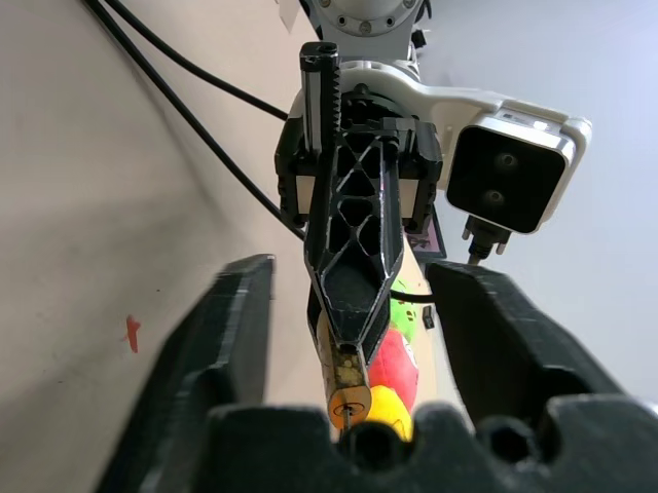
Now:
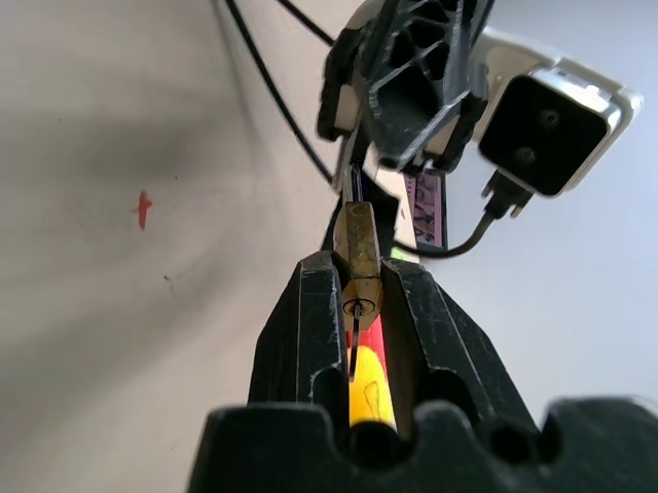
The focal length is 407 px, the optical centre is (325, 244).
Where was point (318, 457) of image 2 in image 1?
on the gripper
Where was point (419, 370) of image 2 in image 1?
on the gripper
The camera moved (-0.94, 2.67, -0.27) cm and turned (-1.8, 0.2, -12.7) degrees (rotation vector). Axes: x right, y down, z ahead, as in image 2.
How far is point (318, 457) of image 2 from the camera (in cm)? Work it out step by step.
Same point in image 1: it moves with the camera, so can't triangulate
Depth ≈ 4.8 cm
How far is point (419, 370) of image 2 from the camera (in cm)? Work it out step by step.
Same point in image 1: it moves with the camera, so can't triangulate
Depth ≈ 6.3 cm
